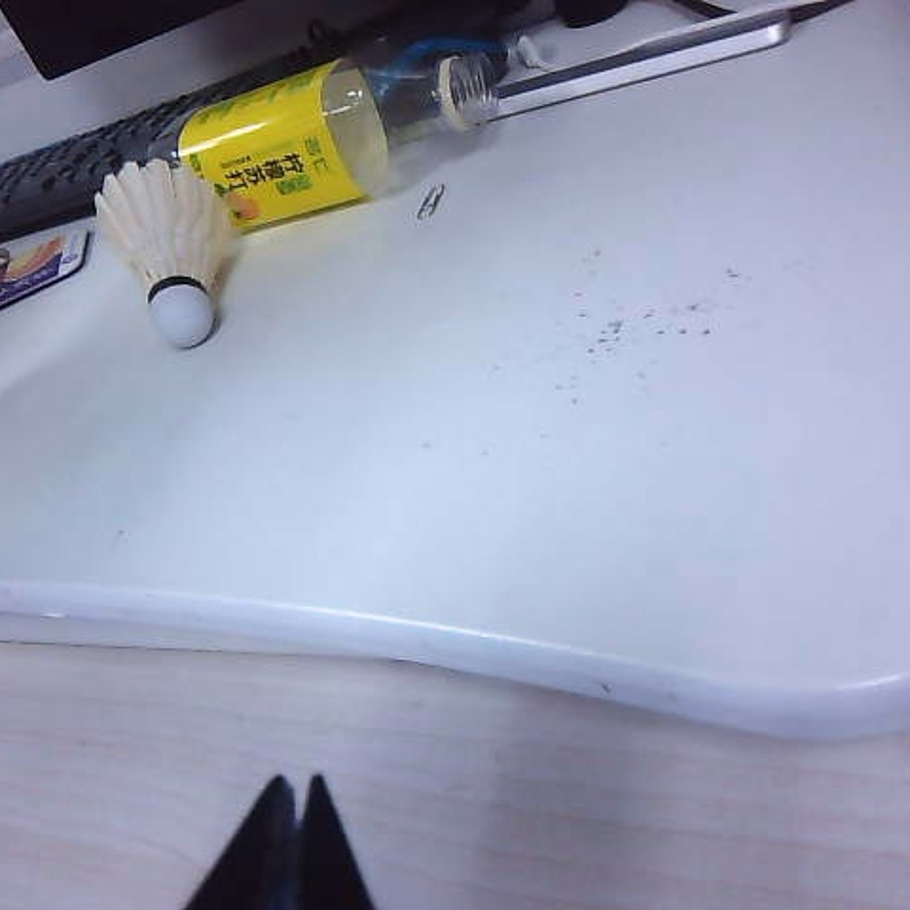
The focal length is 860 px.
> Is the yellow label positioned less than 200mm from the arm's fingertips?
No.
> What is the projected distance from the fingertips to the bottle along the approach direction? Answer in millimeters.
354
